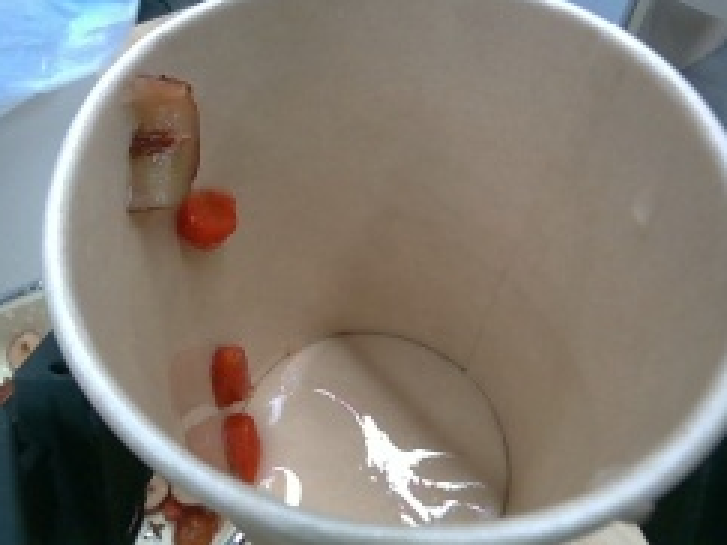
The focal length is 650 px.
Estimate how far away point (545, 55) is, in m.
0.090
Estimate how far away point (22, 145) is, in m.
0.329
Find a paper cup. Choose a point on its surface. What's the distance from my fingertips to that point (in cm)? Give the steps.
Where the fingertips would meet: pixel (363, 295), depth ≈ 11.2 cm
Paper cup: pixel (414, 271), depth ≈ 15.4 cm
Ahead = object depth − fingertip depth = 15.4 − 11.2 = 4.2 cm
Right of the fingertips ≈ 1.5 cm
Down from the fingertips ≈ -0.3 cm
Distance = √(ahead² + right² + down²) = √(4.2² + 1.5² + (-0.3)²) = 4.5 cm
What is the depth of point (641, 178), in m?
0.084
